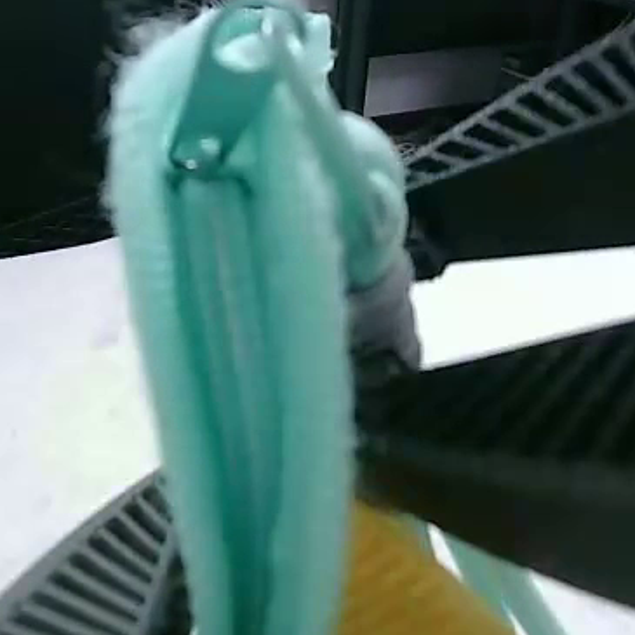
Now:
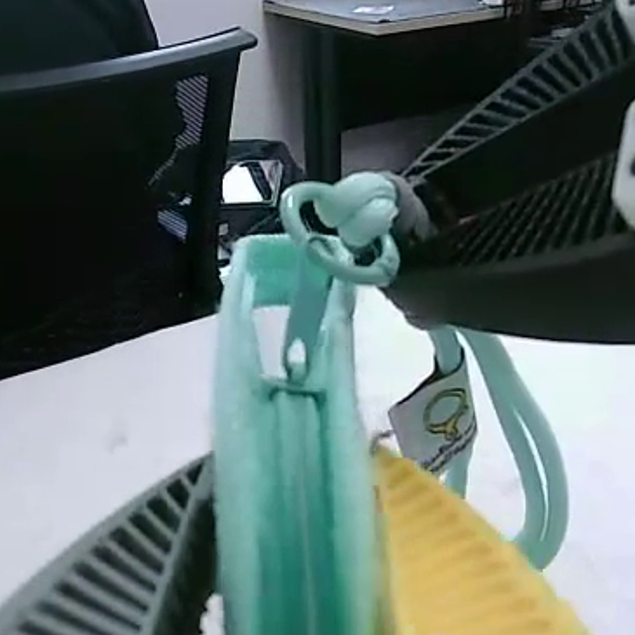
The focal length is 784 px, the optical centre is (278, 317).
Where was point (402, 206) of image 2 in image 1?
moved
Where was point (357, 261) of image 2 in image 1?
moved
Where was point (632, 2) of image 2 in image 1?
moved
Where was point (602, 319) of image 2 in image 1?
on the gripper
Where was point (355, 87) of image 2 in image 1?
[390, 11]
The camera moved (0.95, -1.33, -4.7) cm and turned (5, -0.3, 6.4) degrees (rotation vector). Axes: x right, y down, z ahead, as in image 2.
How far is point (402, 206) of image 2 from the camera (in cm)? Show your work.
Same point in image 1: it moved, so can't triangulate
Depth ≈ 14.9 cm
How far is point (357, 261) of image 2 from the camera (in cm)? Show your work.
Same point in image 1: it moved, so can't triangulate
Depth ≈ 14.5 cm
